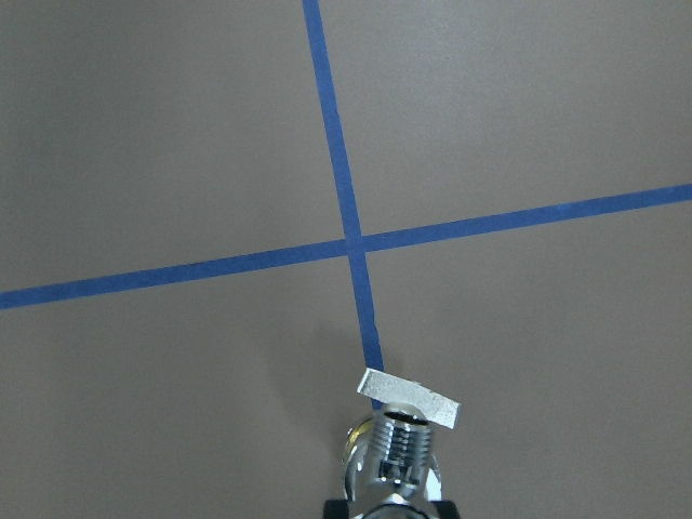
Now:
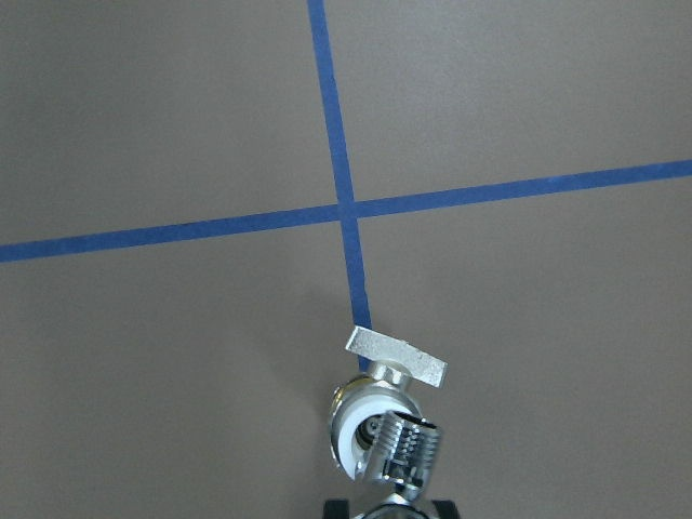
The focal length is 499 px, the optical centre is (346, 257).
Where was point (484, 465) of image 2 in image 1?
[502, 500]
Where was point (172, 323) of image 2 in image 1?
[183, 364]
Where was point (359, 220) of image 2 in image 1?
[367, 254]
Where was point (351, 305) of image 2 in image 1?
[362, 341]
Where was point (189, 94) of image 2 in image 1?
[194, 133]
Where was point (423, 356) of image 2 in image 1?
[436, 397]
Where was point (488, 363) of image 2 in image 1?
[502, 396]
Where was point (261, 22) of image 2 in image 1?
[263, 58]
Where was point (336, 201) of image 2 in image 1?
[343, 236]
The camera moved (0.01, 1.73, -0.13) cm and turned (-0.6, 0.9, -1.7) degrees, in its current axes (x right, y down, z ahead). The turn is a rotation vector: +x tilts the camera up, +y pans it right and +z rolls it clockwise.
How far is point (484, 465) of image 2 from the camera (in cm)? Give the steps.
Match in image 1: (502, 500)
Lens distortion: small
With the camera's turn undone = (502, 500) rotated by (0.6, -0.9, 1.7) degrees = (486, 497)
Parallax in y = 497 - 465 = 32 px
Pixels from centre = 497 - 257 = 240 px
Depth = (focal length × move down - pixels from centre × move ahead) / parallax = (499 × 1.73 - 240 × (-0.13)) / 32 = (863.27 - (-31.2)) / 32 = 894.47 / 32 = 28.0 cm
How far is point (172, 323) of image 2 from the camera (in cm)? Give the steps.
Match in image 1: (183, 364)
Lens distortion: small
With the camera's turn undone = (183, 364) rotated by (0.6, -0.9, 1.7) degrees = (172, 354)
Parallax in y = 354 - 323 = 31 px
Pixels from centre = 354 - 257 = 97 px
Depth = (focal length × move down - pixels from centre × move ahead) / parallax = (499 × 1.73 - 97 × (-0.13)) / 31 = (863.27 - (-12.61)) / 31 = 875.88 / 31 = 28.3 cm
